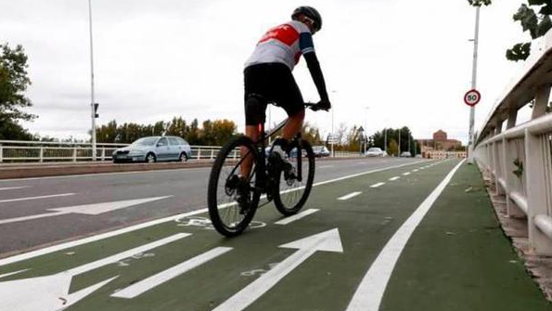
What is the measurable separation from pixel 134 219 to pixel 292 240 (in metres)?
2.18

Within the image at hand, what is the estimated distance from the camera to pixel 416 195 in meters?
8.32

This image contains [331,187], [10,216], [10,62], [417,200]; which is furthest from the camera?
[10,62]

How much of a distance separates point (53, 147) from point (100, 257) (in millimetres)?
23161

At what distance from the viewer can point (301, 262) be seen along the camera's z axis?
139 inches

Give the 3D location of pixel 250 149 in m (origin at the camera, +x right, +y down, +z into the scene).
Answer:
(-0.23, -0.05, 4.60)

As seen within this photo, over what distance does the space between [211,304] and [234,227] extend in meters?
1.87

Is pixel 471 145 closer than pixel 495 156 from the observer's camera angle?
No

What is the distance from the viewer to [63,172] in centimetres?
1474

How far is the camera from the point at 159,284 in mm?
2975

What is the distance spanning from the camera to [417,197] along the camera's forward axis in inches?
315

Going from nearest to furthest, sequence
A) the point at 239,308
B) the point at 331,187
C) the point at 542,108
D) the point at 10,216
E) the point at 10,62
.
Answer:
the point at 239,308, the point at 542,108, the point at 10,216, the point at 331,187, the point at 10,62

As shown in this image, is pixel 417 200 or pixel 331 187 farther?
pixel 331 187

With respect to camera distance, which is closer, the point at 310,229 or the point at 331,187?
the point at 310,229

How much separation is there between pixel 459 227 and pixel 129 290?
3348 mm

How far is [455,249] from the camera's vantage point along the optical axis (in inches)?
155

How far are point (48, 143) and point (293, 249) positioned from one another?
23.9 m

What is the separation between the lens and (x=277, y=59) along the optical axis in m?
4.48

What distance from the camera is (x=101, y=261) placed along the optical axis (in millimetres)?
3520

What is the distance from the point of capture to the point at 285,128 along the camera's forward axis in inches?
208

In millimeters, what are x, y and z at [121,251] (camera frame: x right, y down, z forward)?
(-1174, 724, 3854)

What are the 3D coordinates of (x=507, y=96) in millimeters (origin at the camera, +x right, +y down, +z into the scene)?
(2214, -570, 4861)

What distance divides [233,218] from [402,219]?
202cm
